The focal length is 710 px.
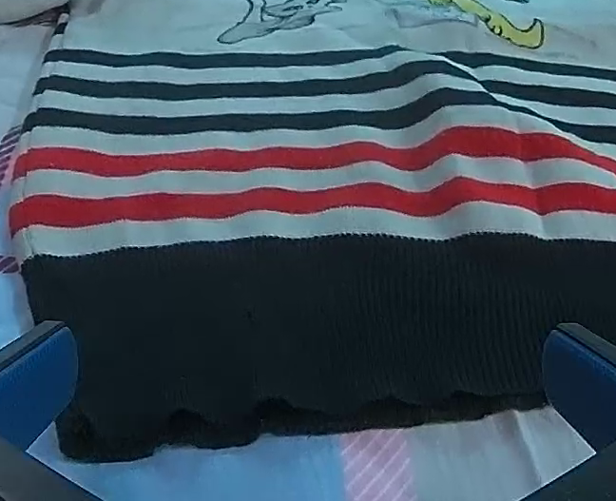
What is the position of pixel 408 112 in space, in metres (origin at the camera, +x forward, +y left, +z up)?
(0.385, -0.055, 0.075)

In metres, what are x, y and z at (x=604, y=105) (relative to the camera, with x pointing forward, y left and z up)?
(0.417, -0.187, 0.088)

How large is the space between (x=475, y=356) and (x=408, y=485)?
63 mm

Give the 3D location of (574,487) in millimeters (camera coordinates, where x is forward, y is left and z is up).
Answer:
(75, -30, -28)

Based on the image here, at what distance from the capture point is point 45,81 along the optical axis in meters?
0.380

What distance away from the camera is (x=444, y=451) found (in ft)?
0.817

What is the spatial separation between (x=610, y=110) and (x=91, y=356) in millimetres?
337

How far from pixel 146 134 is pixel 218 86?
0.060 m

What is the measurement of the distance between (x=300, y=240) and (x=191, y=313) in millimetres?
63

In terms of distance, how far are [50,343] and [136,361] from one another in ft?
0.429

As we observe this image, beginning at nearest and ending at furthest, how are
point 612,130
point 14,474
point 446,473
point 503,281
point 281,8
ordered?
point 14,474, point 446,473, point 503,281, point 612,130, point 281,8

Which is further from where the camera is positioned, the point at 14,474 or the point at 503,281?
the point at 503,281

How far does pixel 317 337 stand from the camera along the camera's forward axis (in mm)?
276

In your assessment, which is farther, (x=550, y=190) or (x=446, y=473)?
(x=550, y=190)

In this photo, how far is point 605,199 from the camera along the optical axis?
345 mm

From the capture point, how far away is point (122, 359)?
257 millimetres

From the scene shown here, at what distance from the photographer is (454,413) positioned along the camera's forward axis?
0.853 feet

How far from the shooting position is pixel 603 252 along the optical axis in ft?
1.060

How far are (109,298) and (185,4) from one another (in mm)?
257

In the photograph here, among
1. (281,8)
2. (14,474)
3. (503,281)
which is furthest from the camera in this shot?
(281,8)

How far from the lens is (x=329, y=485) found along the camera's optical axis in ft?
0.773

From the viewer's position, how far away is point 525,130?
0.367m
